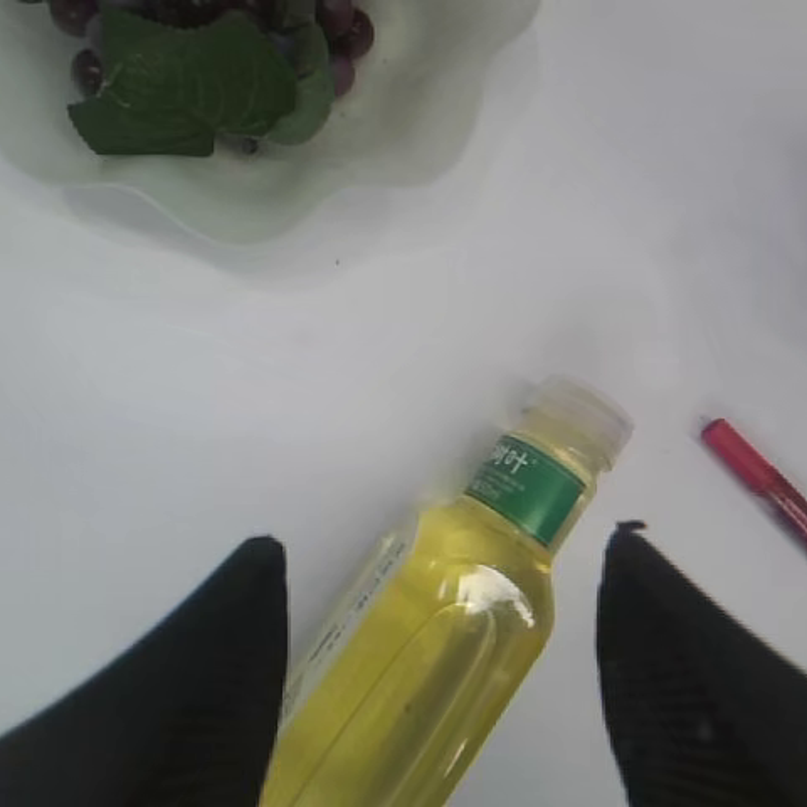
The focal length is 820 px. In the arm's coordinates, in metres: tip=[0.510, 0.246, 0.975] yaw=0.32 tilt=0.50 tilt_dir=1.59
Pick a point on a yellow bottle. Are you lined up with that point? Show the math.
Yellow bottle: pixel (429, 639)
Where the gripper would land: (352, 509)
Error right in the image ≈ 0.023 m
Error up in the image ≈ -0.040 m
Image right, in the arm's axes = (cos(yaw), sin(yaw)) = (cos(0.32), sin(0.32)) = (0.949, 0.315)
Image up, in the arm's axes = (-sin(yaw), cos(yaw)) = (-0.315, 0.949)
Move = error right × image right + error up × image up = 0.023 × (0.949, 0.315) + (-0.040) × (-0.315, 0.949) = (0.034, -0.031) m
Goal = tip + move = (0.510, 0.246) + (0.034, -0.031) = (0.544, 0.215) m
Distance to move = √(0.034² + (-0.031)²) = 0.046 m
Lined up (within 0.02 m)? 0.046 ≥ 0.02, so no
